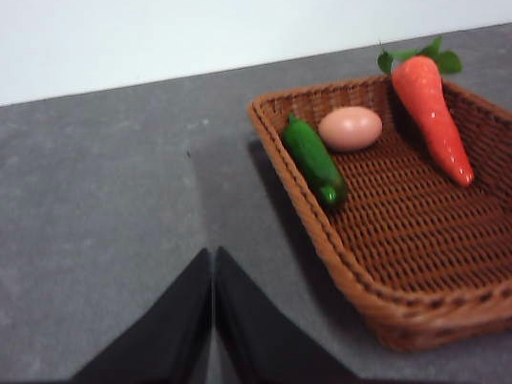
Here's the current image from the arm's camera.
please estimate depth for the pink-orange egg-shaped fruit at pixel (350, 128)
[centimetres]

It's 40.4 cm away.

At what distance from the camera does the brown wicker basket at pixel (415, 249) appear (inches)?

Its depth is about 12.0 in.

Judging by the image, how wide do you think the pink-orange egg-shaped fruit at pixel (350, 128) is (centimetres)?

4.1 cm

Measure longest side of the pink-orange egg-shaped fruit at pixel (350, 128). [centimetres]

Looks like 5.8 cm.

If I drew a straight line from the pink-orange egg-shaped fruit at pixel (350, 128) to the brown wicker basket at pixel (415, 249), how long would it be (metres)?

Around 0.136 m.

